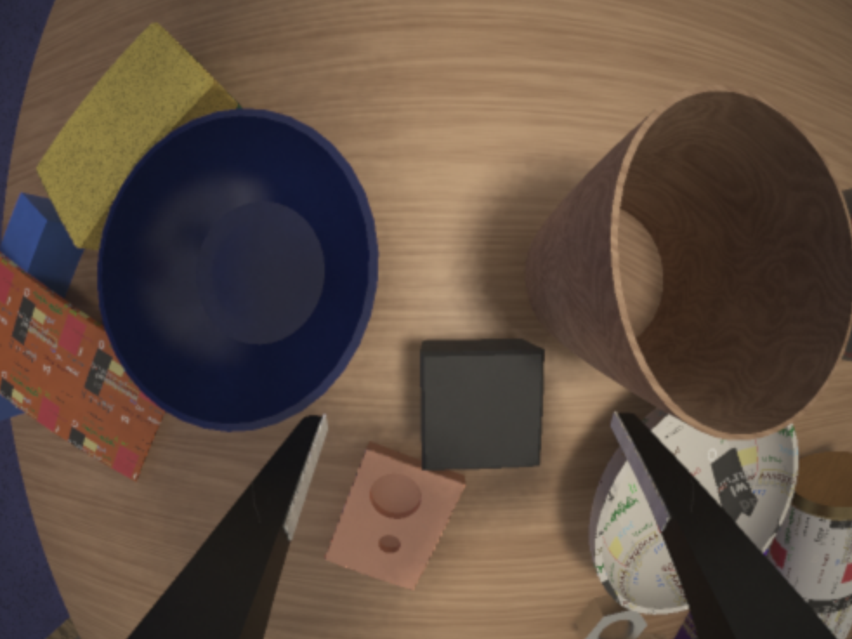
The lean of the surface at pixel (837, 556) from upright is 49 deg.
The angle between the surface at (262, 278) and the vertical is 90 deg.
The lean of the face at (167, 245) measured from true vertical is 41 deg.
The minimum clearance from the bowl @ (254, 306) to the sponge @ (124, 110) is 8 millimetres.
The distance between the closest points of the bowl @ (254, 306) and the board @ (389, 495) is 38 millimetres.
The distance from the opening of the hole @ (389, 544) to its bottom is 5 millimetres.
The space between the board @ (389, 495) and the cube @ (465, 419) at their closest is 12 millimetres.
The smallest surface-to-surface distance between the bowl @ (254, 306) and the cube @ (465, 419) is 19 millimetres.
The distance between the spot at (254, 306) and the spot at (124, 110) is 109 millimetres.
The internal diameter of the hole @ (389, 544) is 10 millimetres.
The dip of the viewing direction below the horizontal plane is 87 deg.
